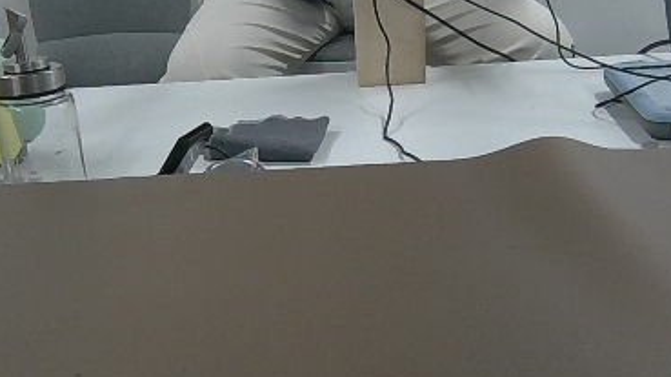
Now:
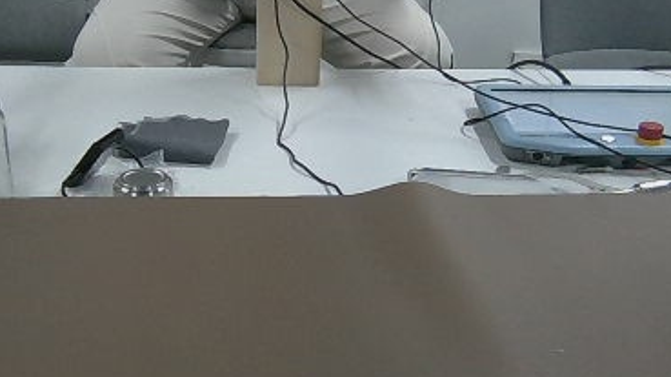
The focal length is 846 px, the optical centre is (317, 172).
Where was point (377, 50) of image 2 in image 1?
[489, 42]
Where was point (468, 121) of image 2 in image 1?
[599, 103]
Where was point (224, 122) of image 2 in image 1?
[323, 120]
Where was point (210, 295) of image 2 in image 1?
[306, 266]
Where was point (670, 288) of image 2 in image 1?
out of view
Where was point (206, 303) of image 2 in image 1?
[301, 274]
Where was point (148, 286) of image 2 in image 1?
[230, 259]
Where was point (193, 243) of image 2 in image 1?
[286, 213]
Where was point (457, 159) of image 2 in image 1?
[592, 141]
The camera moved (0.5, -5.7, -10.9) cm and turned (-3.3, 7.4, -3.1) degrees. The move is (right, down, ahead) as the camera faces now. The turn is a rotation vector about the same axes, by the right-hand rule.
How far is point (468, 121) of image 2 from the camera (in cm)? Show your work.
Match in image 1: (599, 103)
Lens distortion: small
Without the rotation = (599, 103) rotated by (3.3, -7.4, 3.1) degrees = (488, 69)
Disparity in y = 69 - 121 = -52 px
Pixels from centre = 69 - 172 = -103 px
Depth = (focal length · move down - pixels from centre · move ahead) / disparity = (846 · (-5.7) - (-103) · (-10.9)) / (-52) = (-4822.2 - 1122.7) / (-52) = -5944.9 / (-52) = 114.3 cm
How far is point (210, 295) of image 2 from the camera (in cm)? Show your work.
Match in image 1: (306, 266)
Lens distortion: small
Without the rotation = (306, 266) rotated by (3.3, -7.4, 3.1) degrees = (192, 214)
Disparity in y = 214 - 295 = -81 px
Pixels from centre = 214 - 172 = 42 px
Depth = (focal length · move down - pixels from centre · move ahead) / disparity = (846 · (-5.7) - 42 · (-10.9)) / (-81) = (-4822.2 - (-457.8)) / (-81) = -4364.4 / (-81) = 53.9 cm
